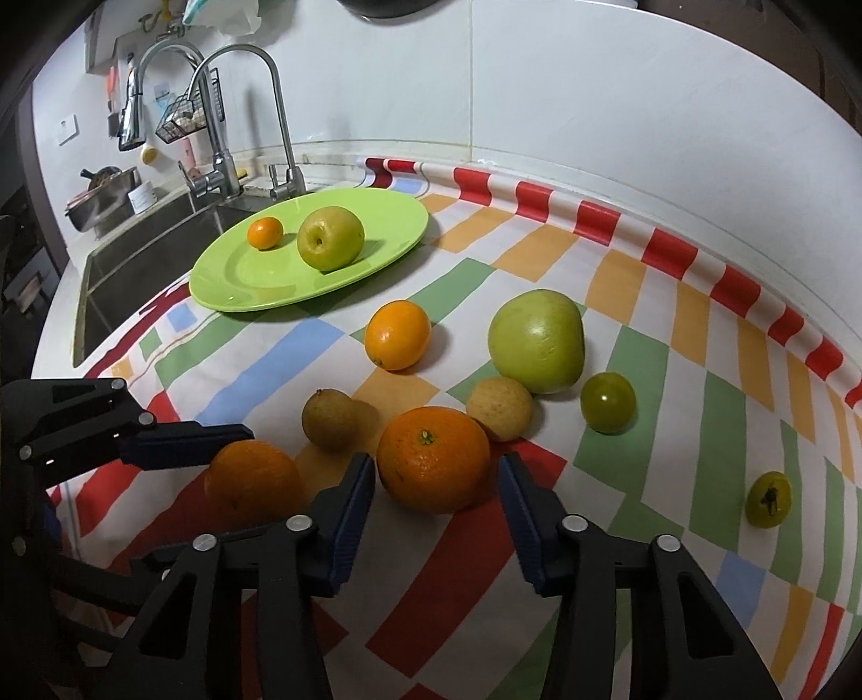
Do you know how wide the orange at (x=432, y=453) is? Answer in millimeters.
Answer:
40
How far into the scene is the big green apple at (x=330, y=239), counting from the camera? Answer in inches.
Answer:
8.1
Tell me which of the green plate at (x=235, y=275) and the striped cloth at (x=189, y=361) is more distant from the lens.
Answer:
green plate
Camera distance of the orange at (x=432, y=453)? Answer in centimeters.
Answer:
10.6
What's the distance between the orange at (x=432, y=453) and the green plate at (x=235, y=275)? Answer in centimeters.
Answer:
24.4
